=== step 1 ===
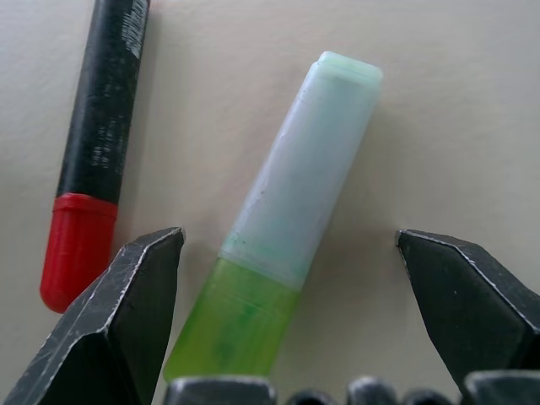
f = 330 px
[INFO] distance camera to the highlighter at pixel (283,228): 0.096 meters
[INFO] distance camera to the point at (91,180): 0.102 meters
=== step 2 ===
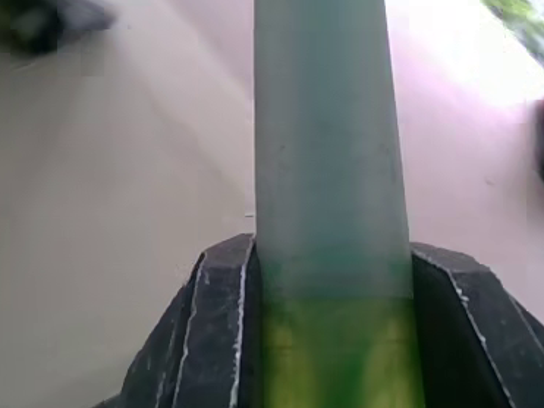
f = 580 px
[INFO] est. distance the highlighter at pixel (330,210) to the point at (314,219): 0.003 meters
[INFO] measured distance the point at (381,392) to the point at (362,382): 0.003 meters
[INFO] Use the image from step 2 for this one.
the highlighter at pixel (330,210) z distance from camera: 0.089 meters
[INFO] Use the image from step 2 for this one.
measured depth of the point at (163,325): 0.070 meters
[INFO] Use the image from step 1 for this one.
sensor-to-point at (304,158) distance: 0.099 meters
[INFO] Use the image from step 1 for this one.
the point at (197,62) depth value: 0.124 meters
